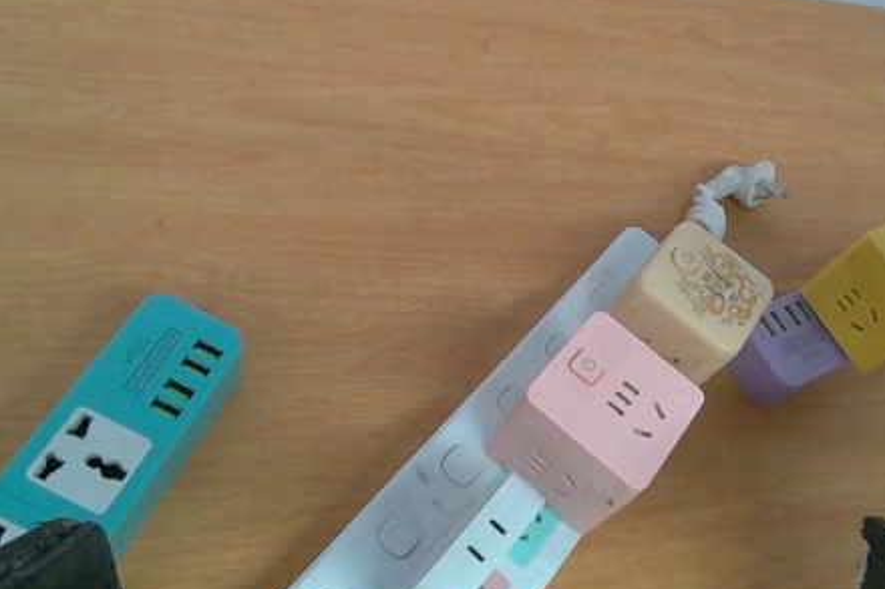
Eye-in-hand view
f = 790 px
[request] Explaining to a person looking back at the camera: is the plug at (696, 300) on their left or right relative to the teal power strip?
[reply] left
[request] Sliding the camera sideways to centre the teal power strip, which way should it move, right or left?
[reply] left
[request] Where would you grab the plug, its left or right side, to pull it out toward the nearest side edge of the image?
[reply] right
[request] If the left and right halves of the photo were swapped, would the purple USB block at (791, 350) end up in the left half?
[reply] yes
[request] When a scanner sweeps this picture from top to bottom, does it reach the purple USB block at (791, 350) earlier than the teal power strip?
[reply] yes
[request] Suppose someone pokes the pink cube at (598, 421) so it slides left in the picture; does it go toward the centre or away from the centre of the frame?
[reply] toward the centre
